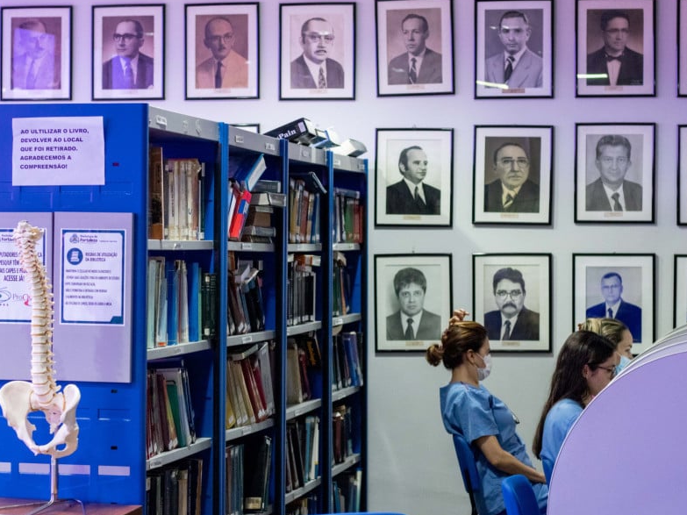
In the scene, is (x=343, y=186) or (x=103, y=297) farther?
(x=343, y=186)

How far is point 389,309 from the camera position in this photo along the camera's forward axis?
6.66 metres

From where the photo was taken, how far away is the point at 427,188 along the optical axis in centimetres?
663

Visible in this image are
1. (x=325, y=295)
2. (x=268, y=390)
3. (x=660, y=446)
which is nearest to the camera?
(x=660, y=446)

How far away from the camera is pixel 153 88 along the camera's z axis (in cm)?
674

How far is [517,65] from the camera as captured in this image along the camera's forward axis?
6543 mm

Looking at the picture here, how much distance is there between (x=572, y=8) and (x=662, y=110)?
847mm

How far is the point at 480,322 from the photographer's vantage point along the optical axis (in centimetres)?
660

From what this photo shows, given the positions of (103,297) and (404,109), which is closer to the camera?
(103,297)

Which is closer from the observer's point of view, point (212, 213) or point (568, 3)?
point (212, 213)

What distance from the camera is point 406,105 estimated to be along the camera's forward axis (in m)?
6.63

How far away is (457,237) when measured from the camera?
6.62 m

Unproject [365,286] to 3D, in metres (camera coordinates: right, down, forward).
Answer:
(0.14, 0.18, 6.64)

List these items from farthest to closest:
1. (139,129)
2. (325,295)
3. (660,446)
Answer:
1. (325,295)
2. (139,129)
3. (660,446)

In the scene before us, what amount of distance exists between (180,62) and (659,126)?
3.06 meters

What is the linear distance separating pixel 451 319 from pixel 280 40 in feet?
7.26

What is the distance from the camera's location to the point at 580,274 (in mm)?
6514

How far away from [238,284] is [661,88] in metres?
3.28

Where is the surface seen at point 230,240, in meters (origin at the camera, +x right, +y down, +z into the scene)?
(-0.49, -0.07, 4.47)

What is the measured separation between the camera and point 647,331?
649cm

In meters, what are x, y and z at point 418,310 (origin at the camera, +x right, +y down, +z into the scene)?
(0.48, 0.34, 6.64)

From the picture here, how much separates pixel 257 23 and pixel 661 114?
8.56 feet

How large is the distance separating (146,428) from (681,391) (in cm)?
186
